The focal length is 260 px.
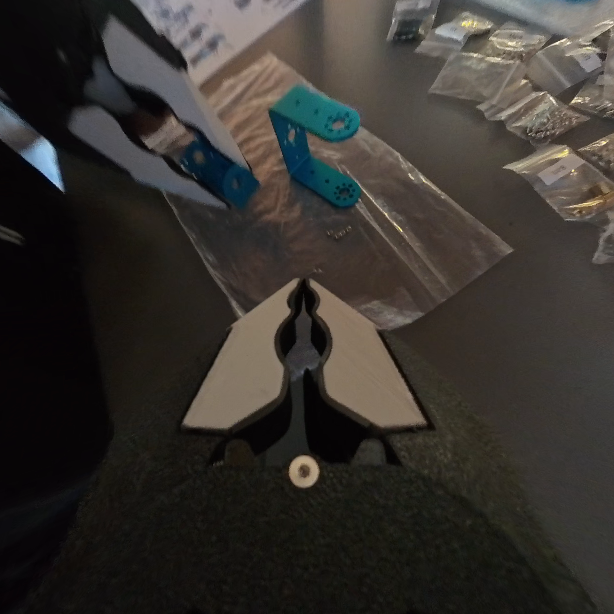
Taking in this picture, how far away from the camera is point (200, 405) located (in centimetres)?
6.9

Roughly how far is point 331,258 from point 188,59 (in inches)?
12.56

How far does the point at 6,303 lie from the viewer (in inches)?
6.64

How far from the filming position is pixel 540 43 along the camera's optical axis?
20.7 cm

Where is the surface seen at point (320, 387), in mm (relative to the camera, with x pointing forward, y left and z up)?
(74, -4, -23)

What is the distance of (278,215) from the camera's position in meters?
0.211

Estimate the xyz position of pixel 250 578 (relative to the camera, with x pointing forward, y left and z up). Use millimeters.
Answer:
(39, 8, -41)

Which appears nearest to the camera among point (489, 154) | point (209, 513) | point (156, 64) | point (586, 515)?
point (209, 513)

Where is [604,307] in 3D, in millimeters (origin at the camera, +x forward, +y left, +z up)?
(145, -167, 0)

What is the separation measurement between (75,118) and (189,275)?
115mm

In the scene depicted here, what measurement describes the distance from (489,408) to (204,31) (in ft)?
1.579

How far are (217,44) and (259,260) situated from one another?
11.56 inches

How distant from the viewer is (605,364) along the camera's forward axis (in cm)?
13.7

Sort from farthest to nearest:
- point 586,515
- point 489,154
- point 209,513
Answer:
point 489,154 > point 586,515 > point 209,513

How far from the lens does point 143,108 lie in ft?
0.626

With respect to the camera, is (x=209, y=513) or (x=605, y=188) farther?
(x=605, y=188)

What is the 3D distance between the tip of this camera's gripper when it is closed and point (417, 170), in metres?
0.131

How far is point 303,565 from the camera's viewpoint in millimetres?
40

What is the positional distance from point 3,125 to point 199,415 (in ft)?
1.425

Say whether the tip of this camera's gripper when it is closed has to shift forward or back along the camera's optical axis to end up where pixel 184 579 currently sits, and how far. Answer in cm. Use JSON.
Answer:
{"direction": "back", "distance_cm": 11.3}

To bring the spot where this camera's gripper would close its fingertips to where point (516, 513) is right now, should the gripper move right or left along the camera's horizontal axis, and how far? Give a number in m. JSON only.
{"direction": "right", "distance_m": 0.041}

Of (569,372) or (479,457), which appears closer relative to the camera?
(479,457)

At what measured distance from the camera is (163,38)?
0.496 feet

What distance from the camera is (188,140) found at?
10.22 inches

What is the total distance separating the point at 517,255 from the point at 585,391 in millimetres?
82

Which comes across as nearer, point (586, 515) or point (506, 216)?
point (586, 515)

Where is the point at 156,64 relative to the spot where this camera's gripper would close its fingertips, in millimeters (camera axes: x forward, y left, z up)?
(2, 89, 130)
